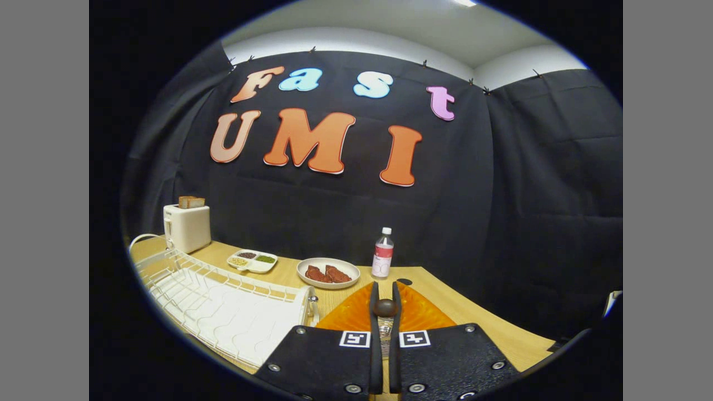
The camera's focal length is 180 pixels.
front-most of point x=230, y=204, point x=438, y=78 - Point x=230, y=204
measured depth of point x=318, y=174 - 69.0 centimetres
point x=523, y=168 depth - 57.1 centimetres
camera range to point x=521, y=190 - 57.4 centimetres
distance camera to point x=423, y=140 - 73.9 centimetres
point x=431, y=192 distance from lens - 73.6 centimetres
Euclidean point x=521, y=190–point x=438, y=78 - 85.5 centimetres
